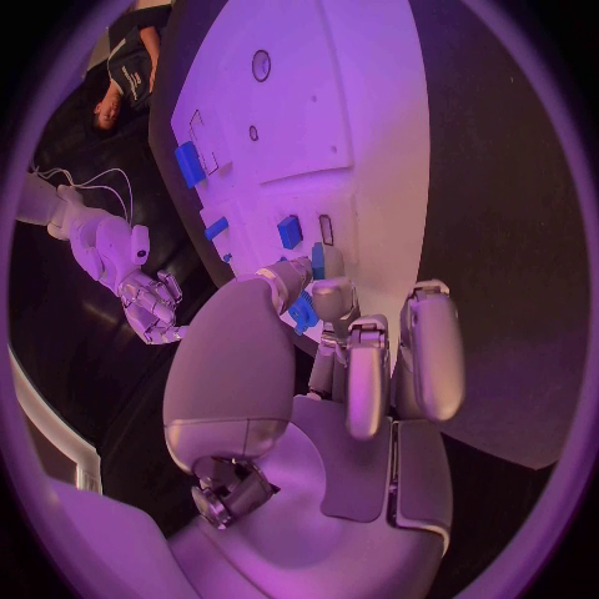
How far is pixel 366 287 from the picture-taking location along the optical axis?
0.499ft

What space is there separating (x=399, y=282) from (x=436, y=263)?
33 mm

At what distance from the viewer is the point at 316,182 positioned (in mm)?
124

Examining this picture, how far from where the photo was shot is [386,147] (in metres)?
0.08

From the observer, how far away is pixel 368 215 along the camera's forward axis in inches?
4.43

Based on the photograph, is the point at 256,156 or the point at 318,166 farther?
the point at 256,156

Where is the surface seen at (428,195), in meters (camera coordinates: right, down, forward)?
(0.079, -0.052, 0.078)

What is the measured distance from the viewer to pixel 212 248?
40.5cm

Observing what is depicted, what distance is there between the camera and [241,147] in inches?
5.63

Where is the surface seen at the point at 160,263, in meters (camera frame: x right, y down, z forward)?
(-0.932, -0.191, 0.874)

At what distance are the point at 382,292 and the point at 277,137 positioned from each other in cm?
14.0

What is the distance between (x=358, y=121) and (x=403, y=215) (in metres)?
0.06

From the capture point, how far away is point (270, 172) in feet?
0.45

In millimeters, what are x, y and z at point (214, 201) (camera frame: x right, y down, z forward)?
(-147, -133, 243)

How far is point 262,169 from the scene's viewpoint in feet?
0.46

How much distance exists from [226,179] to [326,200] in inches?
6.13

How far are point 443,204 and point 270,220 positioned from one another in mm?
164

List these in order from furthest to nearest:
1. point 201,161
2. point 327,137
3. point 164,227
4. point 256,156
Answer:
point 164,227, point 201,161, point 256,156, point 327,137

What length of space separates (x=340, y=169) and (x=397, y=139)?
44 millimetres

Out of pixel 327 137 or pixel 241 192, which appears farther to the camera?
pixel 241 192

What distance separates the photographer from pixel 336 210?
12.2 cm

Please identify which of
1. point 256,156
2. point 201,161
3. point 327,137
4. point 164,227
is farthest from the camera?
point 164,227

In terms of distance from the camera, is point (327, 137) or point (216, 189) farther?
point (216, 189)
